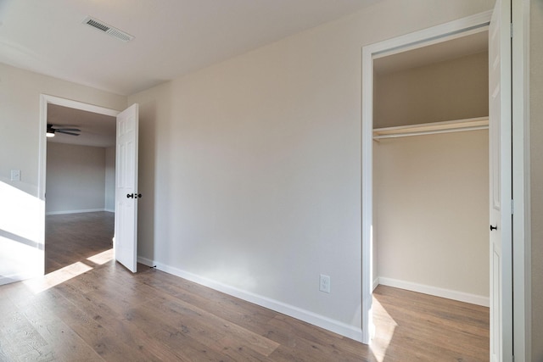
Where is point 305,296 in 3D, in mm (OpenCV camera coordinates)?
(295, 991, 2236)

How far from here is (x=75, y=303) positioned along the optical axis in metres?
2.44

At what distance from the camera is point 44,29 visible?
7.37 feet

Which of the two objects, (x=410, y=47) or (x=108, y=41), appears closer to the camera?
(x=410, y=47)

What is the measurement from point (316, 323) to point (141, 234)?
282 centimetres

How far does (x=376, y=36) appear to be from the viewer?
194 cm

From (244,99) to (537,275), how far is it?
2.44 metres

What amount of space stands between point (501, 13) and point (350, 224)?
4.77 ft

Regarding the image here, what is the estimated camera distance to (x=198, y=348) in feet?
6.03

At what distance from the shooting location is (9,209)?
118 inches

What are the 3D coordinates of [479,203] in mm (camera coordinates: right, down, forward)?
(2047, 217, 2561)

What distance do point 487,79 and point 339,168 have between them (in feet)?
5.99

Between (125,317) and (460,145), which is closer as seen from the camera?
(125,317)

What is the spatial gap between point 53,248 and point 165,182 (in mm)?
2614

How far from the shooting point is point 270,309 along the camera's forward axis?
2.41m

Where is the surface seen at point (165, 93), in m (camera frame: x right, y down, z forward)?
(-1.41, -1.17, 3.47)

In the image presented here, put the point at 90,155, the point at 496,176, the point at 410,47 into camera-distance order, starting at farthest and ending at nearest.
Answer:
the point at 90,155 > the point at 410,47 > the point at 496,176

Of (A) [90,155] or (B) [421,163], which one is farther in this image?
(A) [90,155]

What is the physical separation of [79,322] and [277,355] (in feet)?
5.40

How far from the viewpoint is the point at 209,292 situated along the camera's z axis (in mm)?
2781

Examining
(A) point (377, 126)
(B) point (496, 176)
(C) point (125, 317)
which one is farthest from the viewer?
(A) point (377, 126)

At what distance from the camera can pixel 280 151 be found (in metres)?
2.40

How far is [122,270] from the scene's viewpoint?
11.1ft
